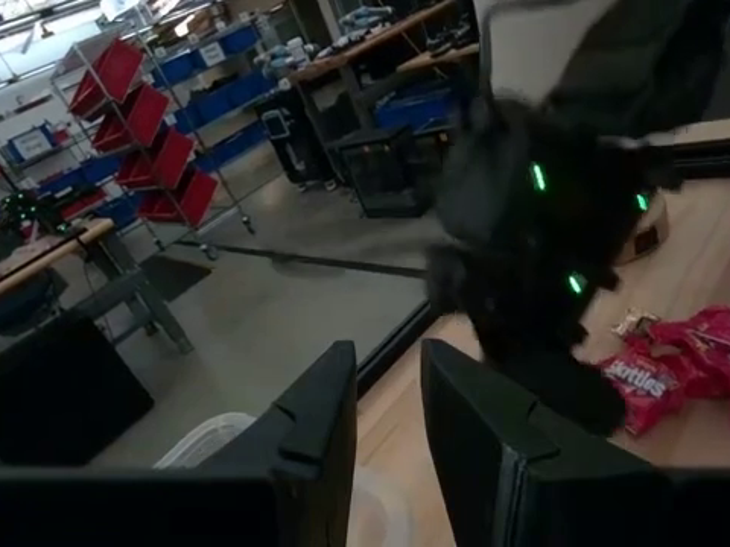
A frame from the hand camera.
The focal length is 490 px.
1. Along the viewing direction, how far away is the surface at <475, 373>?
0.09 m.
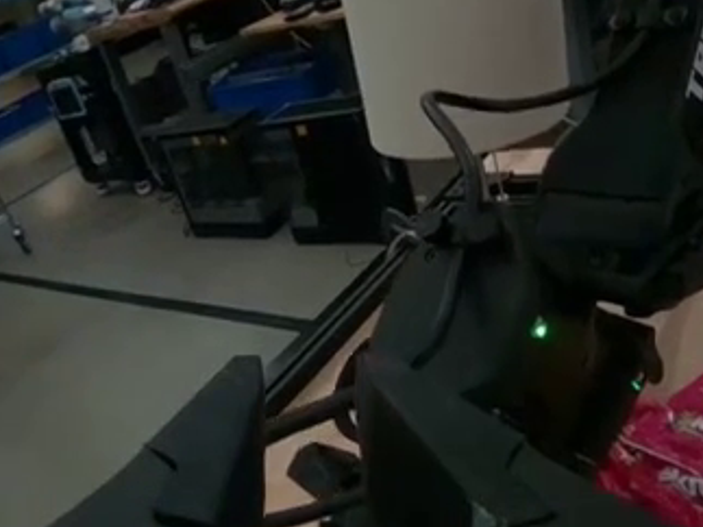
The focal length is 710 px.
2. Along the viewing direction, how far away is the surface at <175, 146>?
3.13 m.
